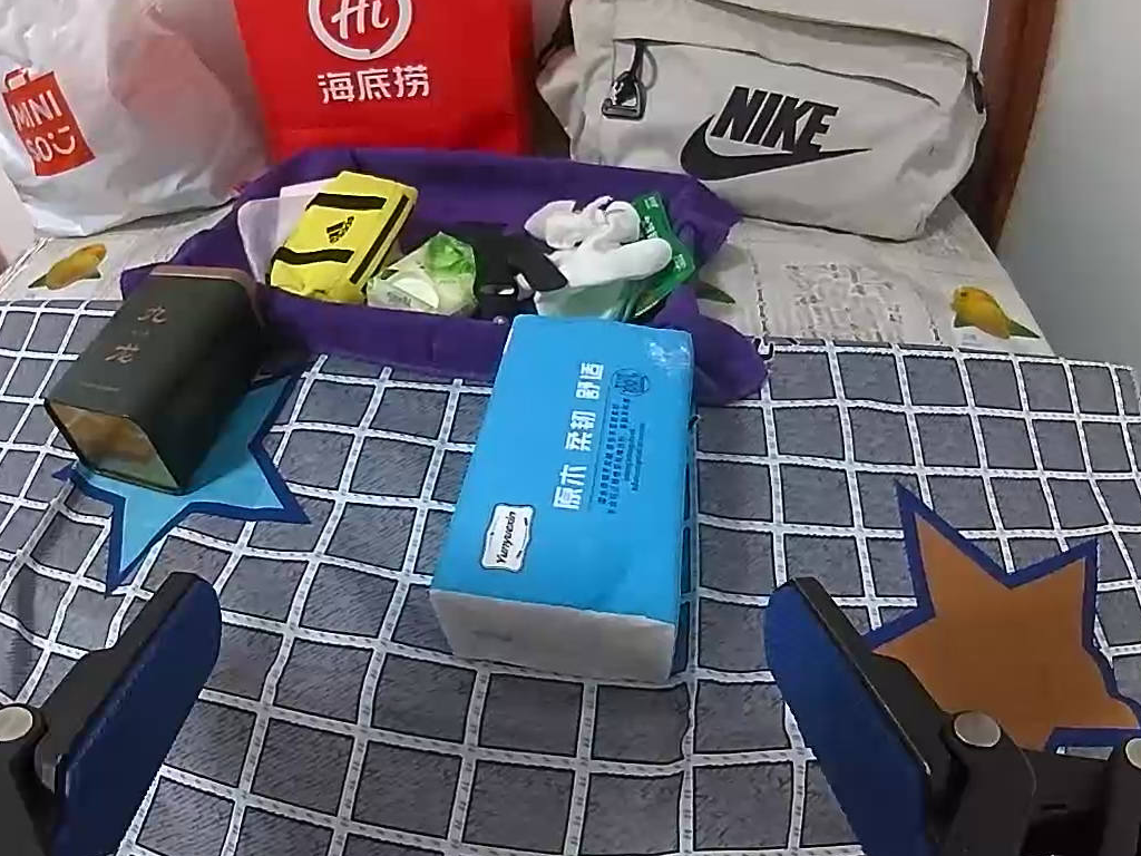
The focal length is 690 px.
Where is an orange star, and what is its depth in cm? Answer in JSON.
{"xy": [995, 643], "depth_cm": 23.3}
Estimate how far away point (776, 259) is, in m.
0.452
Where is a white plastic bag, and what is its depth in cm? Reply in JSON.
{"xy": [110, 120], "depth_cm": 46.3}
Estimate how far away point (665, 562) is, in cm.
23.1
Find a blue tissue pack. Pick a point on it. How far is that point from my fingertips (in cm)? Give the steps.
Where the fingertips would meet: at (499, 578), depth ≈ 12.9 cm
Blue tissue pack: at (563, 547), depth ≈ 23.6 cm
Ahead = object depth - fingertip depth = 23.6 - 12.9 = 10.7 cm
Right of the fingertips ≈ 2.3 cm
Down from the fingertips ≈ 1.9 cm
Total distance = √(ahead² + right² + down²) = √(10.7² + 2.3² + 1.9²) = 11.1 cm
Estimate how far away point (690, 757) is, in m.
0.217
